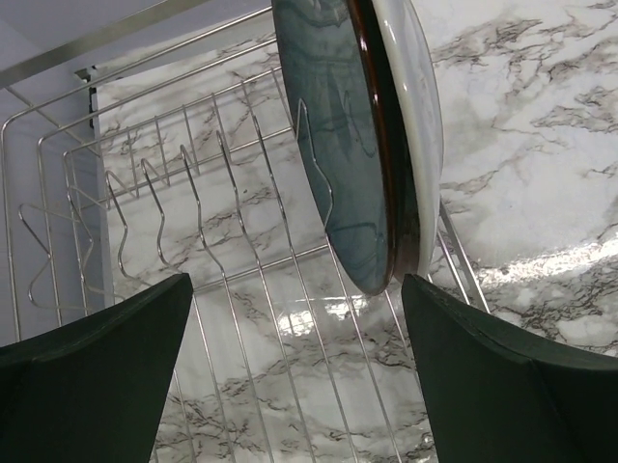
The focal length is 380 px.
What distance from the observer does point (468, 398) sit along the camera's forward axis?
0.088 meters

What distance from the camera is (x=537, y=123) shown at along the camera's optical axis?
0.319 meters

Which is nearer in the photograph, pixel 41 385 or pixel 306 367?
pixel 41 385

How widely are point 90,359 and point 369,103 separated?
0.107 m

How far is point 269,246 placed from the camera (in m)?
0.335

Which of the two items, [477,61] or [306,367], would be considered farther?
[477,61]

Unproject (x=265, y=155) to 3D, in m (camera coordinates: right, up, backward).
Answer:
(-0.043, 0.074, -0.350)

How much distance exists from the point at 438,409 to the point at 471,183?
0.818 feet

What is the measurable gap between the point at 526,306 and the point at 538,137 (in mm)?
142

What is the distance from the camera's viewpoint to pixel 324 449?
29.6 cm

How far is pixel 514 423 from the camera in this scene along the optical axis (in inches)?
2.70

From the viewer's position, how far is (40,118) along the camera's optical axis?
0.352 meters

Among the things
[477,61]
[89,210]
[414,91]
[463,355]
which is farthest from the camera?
[89,210]

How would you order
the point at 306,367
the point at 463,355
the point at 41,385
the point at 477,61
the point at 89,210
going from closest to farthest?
the point at 41,385 < the point at 463,355 < the point at 306,367 < the point at 477,61 < the point at 89,210

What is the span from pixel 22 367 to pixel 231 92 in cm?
35.1

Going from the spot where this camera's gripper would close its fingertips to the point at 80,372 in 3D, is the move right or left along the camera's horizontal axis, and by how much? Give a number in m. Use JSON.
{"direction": "left", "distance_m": 0.043}

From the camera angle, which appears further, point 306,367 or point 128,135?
point 128,135

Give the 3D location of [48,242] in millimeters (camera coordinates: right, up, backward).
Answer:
(-228, -6, -325)

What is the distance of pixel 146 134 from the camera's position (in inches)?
14.94

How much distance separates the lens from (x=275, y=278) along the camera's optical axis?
0.329 meters

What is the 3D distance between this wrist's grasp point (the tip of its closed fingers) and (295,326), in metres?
0.178

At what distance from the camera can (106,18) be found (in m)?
0.372

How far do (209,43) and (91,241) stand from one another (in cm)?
23.3

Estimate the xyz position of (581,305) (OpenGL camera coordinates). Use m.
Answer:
(0.207, -0.053, -0.287)

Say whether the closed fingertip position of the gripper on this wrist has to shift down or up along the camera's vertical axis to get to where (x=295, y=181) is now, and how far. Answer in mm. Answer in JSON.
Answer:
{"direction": "up", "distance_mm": 68}

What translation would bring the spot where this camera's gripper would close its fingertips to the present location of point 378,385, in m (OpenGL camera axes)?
(0.059, -0.100, -0.150)

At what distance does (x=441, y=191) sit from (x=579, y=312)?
0.457ft
